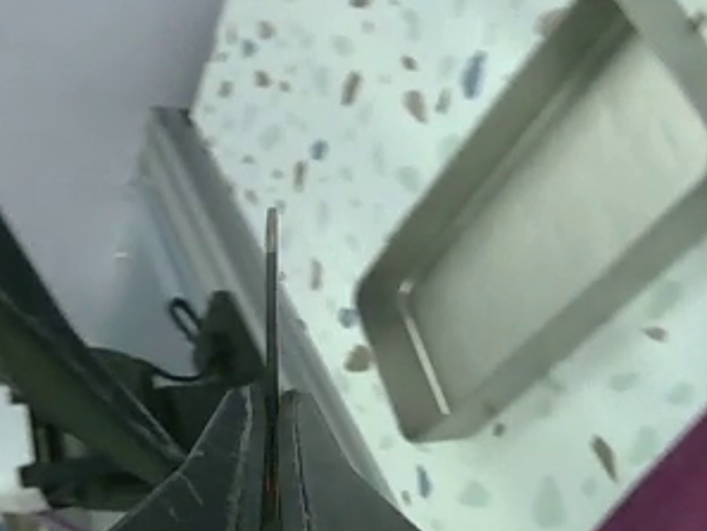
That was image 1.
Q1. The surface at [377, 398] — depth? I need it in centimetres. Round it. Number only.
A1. 49

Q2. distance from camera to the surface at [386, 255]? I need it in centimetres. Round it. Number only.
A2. 45

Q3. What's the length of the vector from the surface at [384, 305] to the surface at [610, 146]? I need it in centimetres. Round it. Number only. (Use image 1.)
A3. 15

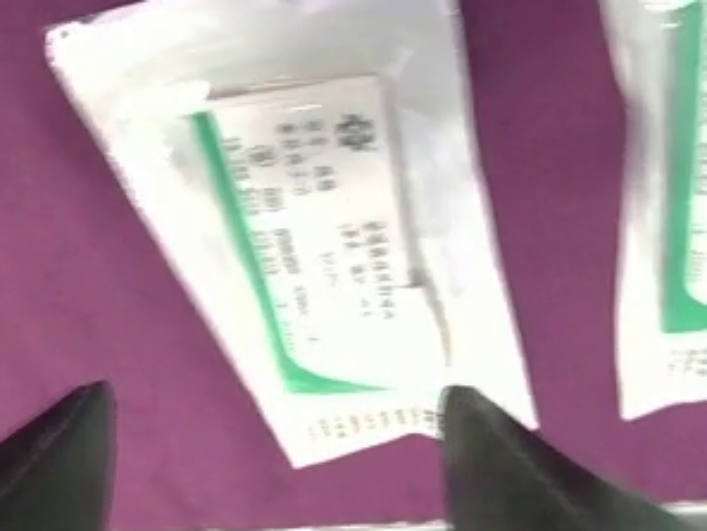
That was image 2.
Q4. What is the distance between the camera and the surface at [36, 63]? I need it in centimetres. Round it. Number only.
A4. 14

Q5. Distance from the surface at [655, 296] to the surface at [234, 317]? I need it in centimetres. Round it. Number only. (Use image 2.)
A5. 8

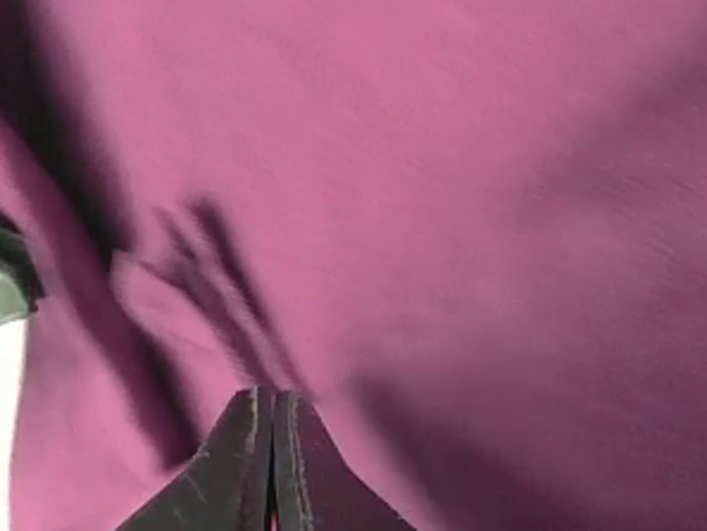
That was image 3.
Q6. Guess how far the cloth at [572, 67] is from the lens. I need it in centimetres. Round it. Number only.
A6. 10

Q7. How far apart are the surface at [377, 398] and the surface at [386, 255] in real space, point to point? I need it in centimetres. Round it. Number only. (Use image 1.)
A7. 9

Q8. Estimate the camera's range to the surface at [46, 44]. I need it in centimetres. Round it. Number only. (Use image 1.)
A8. 68

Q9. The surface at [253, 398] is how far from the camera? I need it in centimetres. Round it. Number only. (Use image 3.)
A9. 14

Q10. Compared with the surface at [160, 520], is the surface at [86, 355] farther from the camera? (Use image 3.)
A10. Yes.

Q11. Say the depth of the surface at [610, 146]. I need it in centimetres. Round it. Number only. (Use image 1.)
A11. 36

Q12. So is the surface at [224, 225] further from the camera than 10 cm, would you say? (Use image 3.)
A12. Yes.

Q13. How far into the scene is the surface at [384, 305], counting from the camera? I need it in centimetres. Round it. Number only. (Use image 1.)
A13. 47

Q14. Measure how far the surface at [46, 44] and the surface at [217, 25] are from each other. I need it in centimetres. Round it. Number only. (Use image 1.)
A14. 13

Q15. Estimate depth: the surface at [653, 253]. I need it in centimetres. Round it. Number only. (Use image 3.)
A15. 10

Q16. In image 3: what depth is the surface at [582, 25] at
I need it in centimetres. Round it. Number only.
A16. 10

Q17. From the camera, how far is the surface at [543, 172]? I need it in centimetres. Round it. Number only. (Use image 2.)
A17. 16

